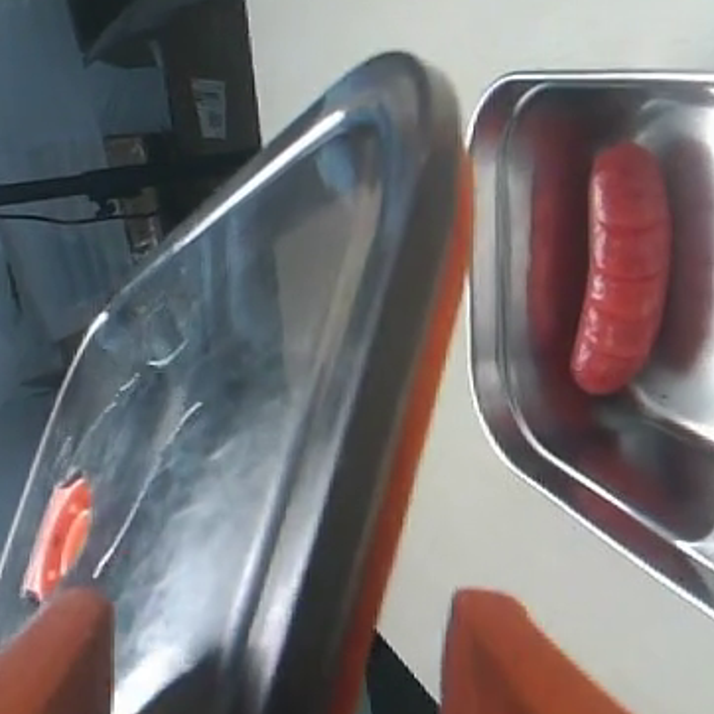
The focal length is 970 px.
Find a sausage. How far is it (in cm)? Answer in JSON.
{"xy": [622, 306], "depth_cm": 36.8}
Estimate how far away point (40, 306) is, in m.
2.028
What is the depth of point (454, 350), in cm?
56.8
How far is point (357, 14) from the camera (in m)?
0.612
